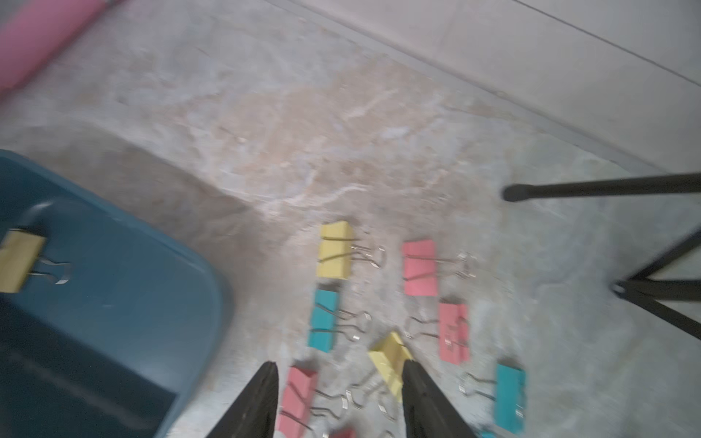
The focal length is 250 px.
Side offset from my fingertips to the yellow clip at pixel (388, 353)? -> right by 4.3 centimetres
Work out how far the gripper fingertips are from the pink clip at pixel (454, 349). -> around 17.9 centimetres
In gripper-forward terms, how far away is the teal binder clip at pixel (327, 312) from the tips? -> around 11.3 centimetres
Give the along-axis distance from the fingertip plane to the yellow clip at pixel (388, 353). -> around 9.3 centimetres
how far is the teal binder clip at pixel (327, 312) off the gripper centerline, left or right? -> left by 1.3 centimetres
